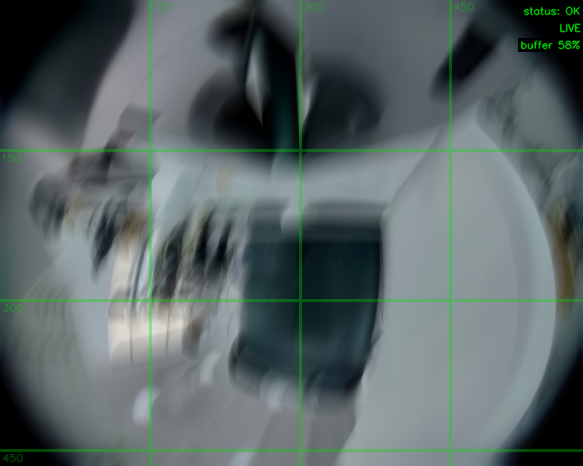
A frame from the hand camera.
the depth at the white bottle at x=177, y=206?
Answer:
24.2 centimetres
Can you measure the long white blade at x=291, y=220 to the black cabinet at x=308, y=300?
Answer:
33.2 centimetres
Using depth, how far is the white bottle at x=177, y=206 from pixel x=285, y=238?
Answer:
34.2 centimetres
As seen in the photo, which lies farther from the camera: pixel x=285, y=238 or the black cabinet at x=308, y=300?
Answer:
Pixel x=285, y=238
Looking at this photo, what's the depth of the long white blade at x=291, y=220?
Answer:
16.1 centimetres
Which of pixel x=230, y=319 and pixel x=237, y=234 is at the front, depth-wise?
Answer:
Pixel x=237, y=234
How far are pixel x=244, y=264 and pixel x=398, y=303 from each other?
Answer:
51.6 centimetres
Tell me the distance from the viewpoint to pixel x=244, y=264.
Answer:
54.1 centimetres
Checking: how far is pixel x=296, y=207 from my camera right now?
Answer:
14.1 centimetres
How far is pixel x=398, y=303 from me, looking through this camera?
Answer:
18.3 centimetres
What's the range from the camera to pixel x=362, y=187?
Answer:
21.4 centimetres
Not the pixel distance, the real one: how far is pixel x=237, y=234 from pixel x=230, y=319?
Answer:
473.3 centimetres
